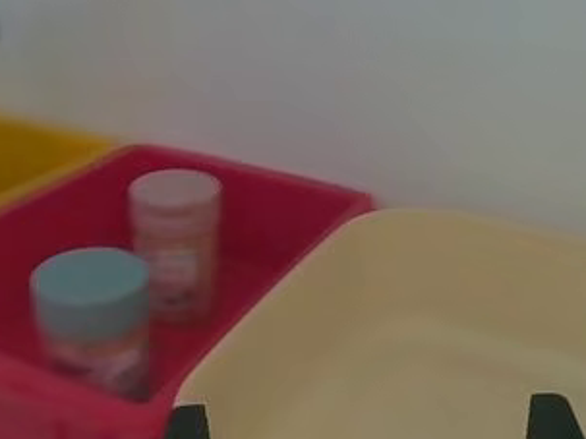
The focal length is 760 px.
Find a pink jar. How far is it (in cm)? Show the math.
Position in the image: (173, 202)
Edges: (175, 171), (175, 320)
Size in pixels = 320 - 171 = 149 px
Real size ≈ 8.6 cm
Depth = focal length * real size / size in pixels = 760 * 8.6 / 149 = 43.9 cm
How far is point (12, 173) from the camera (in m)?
0.545
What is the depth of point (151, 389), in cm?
36.6
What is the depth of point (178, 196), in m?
0.418
